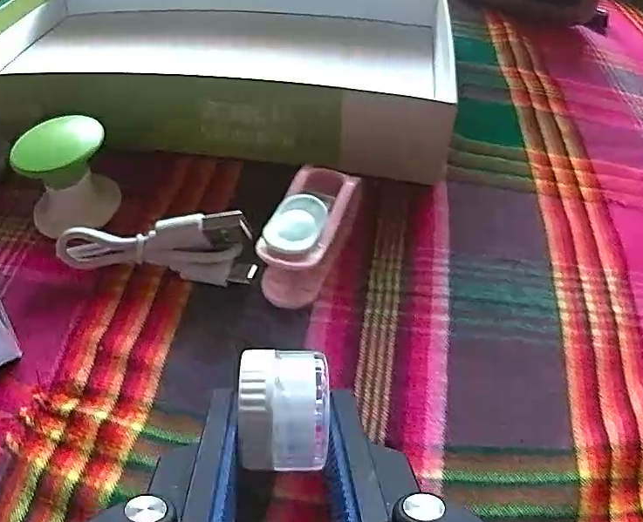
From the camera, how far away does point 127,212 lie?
0.590 feet

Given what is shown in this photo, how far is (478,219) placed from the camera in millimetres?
182

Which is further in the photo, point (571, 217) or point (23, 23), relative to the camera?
point (23, 23)

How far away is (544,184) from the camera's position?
0.20 metres

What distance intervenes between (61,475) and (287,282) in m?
0.08

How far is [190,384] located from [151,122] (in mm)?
107

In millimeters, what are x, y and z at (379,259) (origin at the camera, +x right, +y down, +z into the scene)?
(18, -1, 169)

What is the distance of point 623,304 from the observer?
0.16 m

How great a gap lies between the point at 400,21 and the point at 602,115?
0.410 ft

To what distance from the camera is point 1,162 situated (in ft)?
0.61

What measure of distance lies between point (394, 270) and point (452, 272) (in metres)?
0.02

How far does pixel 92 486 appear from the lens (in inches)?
4.48

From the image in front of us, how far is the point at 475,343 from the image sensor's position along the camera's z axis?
0.15m

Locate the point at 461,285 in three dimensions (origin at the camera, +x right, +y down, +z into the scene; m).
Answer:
(0.044, 0.007, 0.162)

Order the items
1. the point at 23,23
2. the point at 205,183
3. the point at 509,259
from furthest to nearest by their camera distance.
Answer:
the point at 23,23 > the point at 205,183 > the point at 509,259

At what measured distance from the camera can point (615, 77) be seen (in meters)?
0.27

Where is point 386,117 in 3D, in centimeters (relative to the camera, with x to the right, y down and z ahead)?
(2.2, -4.8, 17.5)

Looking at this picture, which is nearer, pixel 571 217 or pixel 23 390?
pixel 23 390

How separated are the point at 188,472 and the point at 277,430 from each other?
0.02 meters

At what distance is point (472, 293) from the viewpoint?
0.16 metres

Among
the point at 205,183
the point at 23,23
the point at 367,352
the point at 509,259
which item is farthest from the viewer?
the point at 23,23

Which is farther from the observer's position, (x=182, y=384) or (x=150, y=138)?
(x=150, y=138)

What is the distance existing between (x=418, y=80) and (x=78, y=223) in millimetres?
166
